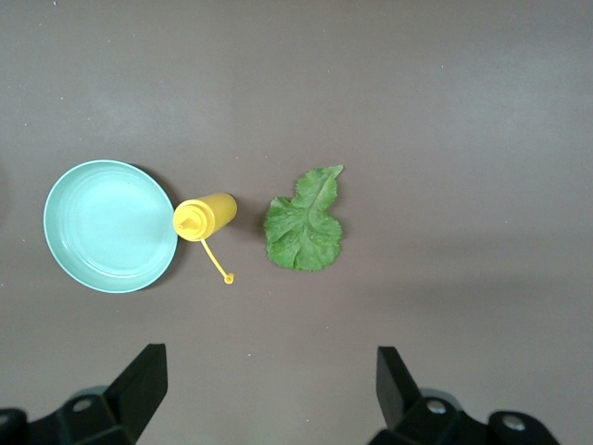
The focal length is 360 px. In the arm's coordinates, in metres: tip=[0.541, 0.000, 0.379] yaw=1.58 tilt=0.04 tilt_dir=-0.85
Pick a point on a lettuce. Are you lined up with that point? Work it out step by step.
Lettuce: at (305, 222)
Where the gripper would land: (296, 228)
Offset right in the image ≈ 0.013 m
Offset up in the image ≈ 0.009 m
Image right, in the arm's axes = (cos(yaw), sin(yaw)) = (cos(1.58), sin(1.58)) = (-0.009, 1.000)
Image up, in the arm's axes = (-sin(yaw), cos(yaw)) = (-1.000, -0.009)
Move = offset right * image right + offset up * image up = 0.013 * (-0.009, 1.000) + 0.009 * (-1.000, -0.009) = (-0.009, 0.013) m
Goal = tip + move = (0.541, 0.000) + (-0.009, 0.013) = (0.532, 0.013) m
Length of the move = sqrt((-0.009)^2 + 0.013^2) = 0.016 m
Lined up (within 0.02 m)? 0.016 < 0.02, so yes
